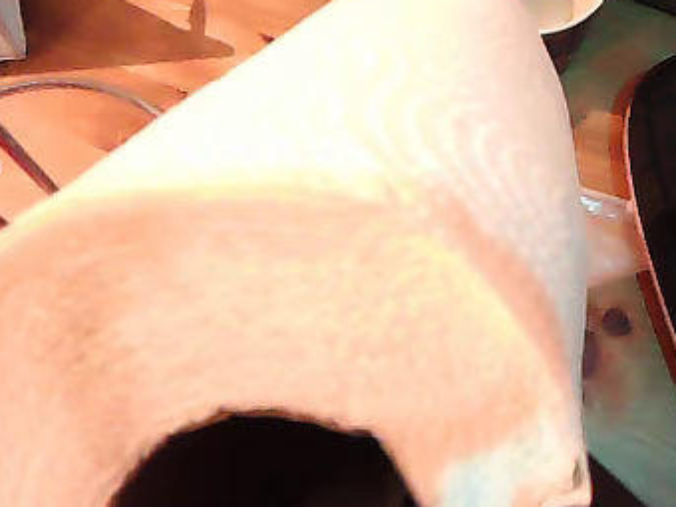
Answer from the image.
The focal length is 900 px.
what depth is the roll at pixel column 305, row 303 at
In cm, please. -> Around 9.4 cm.
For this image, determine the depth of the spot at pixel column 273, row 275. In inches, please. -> Around 3.7 in.
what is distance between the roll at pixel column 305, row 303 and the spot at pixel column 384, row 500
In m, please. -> Around 0.024 m.
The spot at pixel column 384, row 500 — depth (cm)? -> Around 10.0 cm.
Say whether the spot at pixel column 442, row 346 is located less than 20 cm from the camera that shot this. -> Yep.
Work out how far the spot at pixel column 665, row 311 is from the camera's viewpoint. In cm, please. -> Around 42.3 cm.
